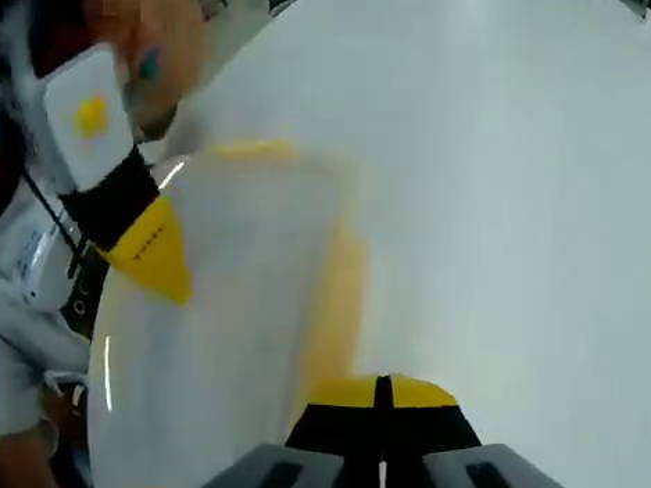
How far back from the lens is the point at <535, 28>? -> about 29.6 centimeters
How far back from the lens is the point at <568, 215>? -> about 16.6 centimeters
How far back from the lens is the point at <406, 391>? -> about 8.3 centimeters
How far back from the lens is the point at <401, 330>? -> about 16.8 centimeters
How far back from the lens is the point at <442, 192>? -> about 20.1 centimeters
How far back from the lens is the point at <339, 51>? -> about 32.3 centimeters
